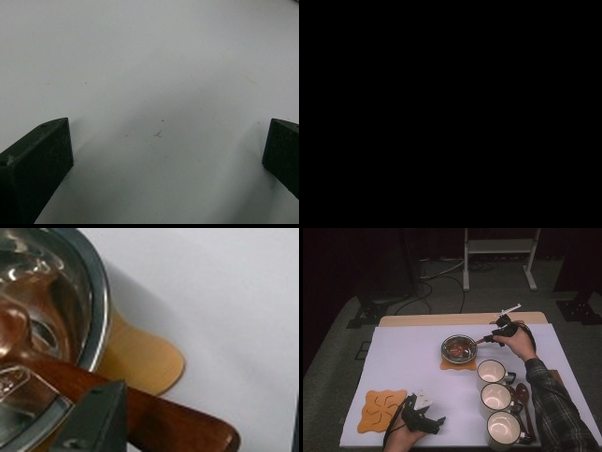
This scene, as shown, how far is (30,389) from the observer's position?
195mm

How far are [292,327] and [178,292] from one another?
0.06 m

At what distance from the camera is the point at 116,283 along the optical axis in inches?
9.21

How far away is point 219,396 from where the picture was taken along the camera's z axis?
0.19m

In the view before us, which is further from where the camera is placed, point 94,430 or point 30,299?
point 30,299

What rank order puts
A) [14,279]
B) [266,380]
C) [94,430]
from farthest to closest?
1. [14,279]
2. [266,380]
3. [94,430]

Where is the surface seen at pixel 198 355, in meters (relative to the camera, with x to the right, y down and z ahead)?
(0.025, 0.008, 0.202)

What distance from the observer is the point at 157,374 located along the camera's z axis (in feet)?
0.64

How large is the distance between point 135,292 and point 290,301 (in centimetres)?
8.3

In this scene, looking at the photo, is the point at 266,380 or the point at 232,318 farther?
the point at 232,318

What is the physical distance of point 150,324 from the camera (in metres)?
0.22

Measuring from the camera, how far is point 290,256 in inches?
8.94

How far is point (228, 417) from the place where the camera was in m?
0.18

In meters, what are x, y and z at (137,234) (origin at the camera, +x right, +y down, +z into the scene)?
(-0.007, -0.062, 0.251)

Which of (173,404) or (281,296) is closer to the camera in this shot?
(173,404)

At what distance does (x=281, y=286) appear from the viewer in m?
0.22

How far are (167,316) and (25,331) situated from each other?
72mm

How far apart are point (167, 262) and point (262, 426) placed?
0.11 meters

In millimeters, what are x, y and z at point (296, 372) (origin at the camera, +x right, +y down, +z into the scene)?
(70, 16, 190)

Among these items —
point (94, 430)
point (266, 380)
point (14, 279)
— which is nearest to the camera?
point (94, 430)

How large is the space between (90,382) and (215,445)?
0.140ft

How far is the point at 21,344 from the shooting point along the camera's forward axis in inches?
7.24
